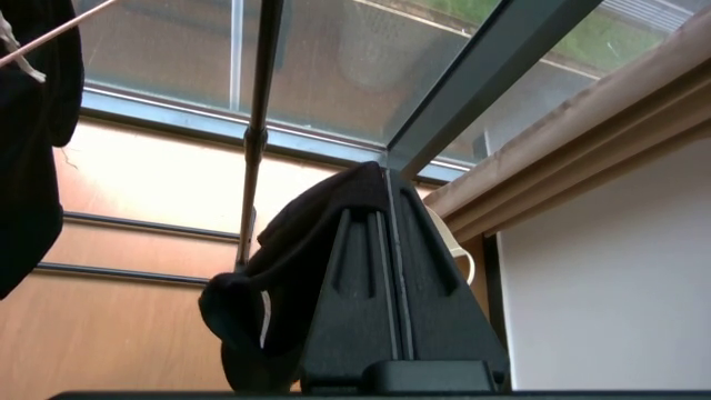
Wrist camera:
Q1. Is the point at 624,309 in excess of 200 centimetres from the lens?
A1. No.

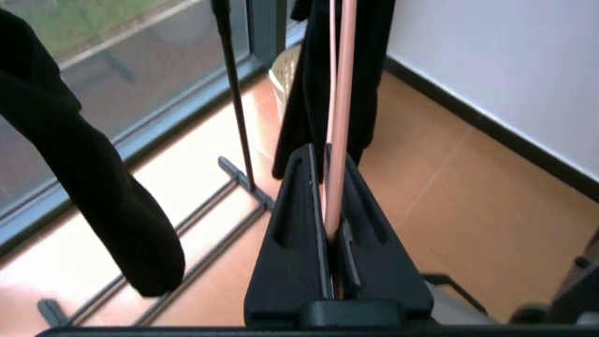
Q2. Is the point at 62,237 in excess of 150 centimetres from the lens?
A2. No.

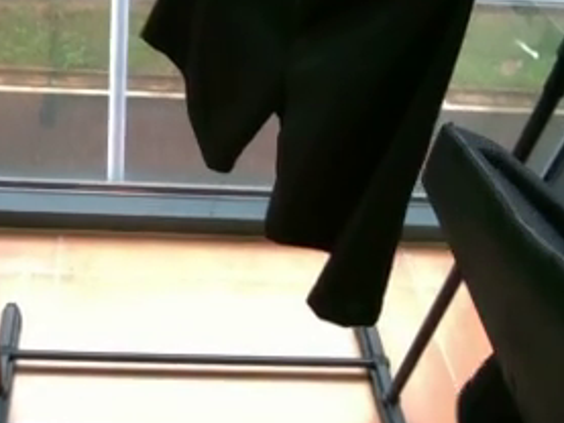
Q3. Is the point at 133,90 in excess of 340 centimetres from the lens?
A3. No.

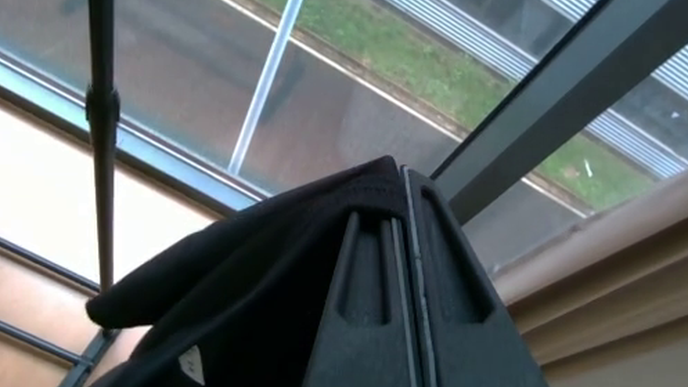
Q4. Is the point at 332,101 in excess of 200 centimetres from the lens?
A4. No.

